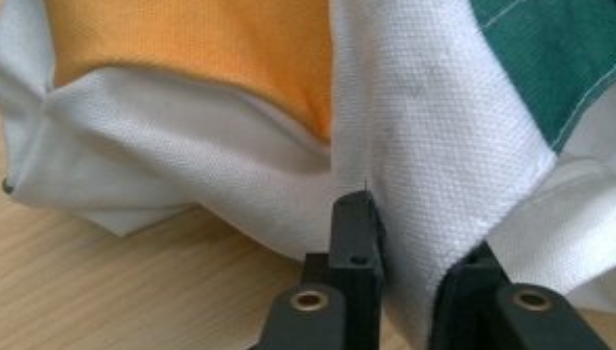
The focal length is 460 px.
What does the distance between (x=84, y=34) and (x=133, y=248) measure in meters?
0.130

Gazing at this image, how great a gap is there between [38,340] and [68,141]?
9.4 centimetres

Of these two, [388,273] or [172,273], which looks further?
[172,273]

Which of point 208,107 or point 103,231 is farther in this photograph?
point 103,231

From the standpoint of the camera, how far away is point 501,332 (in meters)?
0.064

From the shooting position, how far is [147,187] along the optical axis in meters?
0.175

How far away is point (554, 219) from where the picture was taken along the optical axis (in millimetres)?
115

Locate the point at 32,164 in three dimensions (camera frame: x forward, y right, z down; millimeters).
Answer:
(150, -86, -3)

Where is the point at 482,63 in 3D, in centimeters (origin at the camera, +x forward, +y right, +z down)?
(7.0, 2.7, -1.7)

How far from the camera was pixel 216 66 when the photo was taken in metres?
0.104

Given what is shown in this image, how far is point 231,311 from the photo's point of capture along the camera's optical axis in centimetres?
18.6

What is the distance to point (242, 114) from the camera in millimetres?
116

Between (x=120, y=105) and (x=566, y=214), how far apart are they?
0.365ft

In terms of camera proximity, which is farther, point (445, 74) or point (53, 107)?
point (53, 107)

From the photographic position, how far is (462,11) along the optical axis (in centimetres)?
7.0

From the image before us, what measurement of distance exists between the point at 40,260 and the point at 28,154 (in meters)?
0.076

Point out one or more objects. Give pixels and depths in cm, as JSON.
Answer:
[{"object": "bag", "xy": [428, 149], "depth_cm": 7.5}]

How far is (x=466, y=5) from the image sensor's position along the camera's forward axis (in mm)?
70
